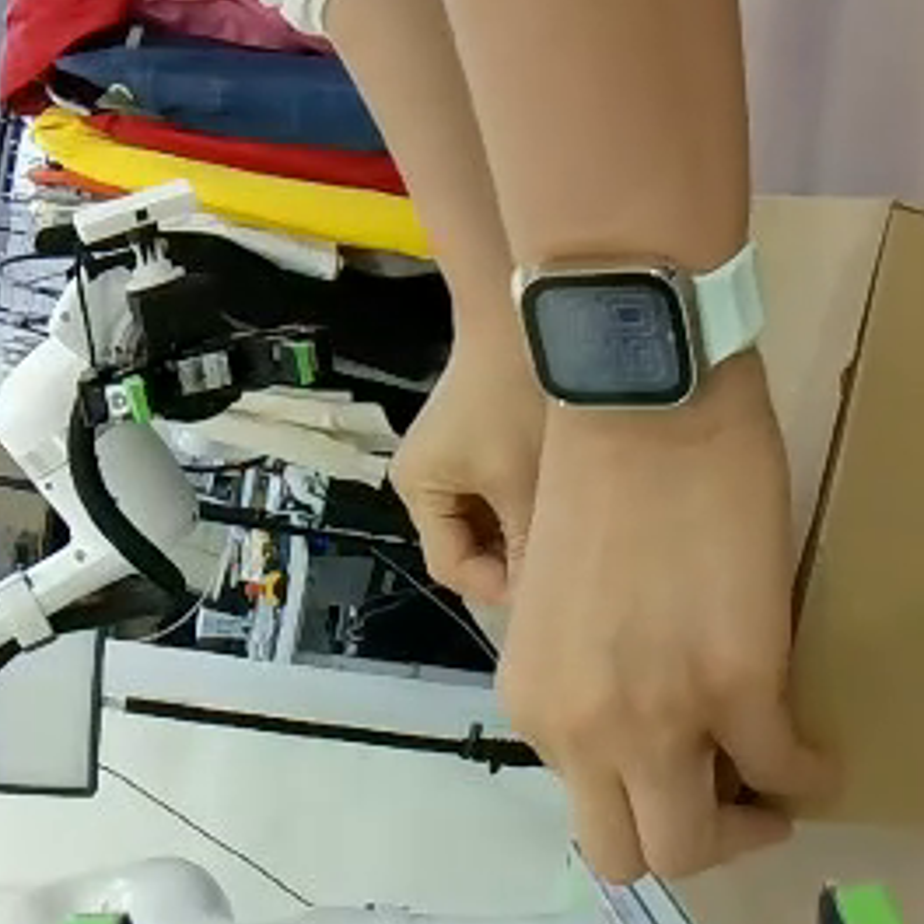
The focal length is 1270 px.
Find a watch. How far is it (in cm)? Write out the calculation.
Pixel: (614, 334)
Opposite edges: (635, 269), (650, 408)
Size in the image = √((650 − 635)² + (408 − 269)²) = 140 px
Actual size ≈ 3.5 cm
Distance = focal length × actual size ÷ size in the image = 1270 × 3.5 ÷ 140 = 31.8 cm
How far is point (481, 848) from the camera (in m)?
1.319
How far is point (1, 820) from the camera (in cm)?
123.4
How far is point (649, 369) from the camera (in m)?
0.303
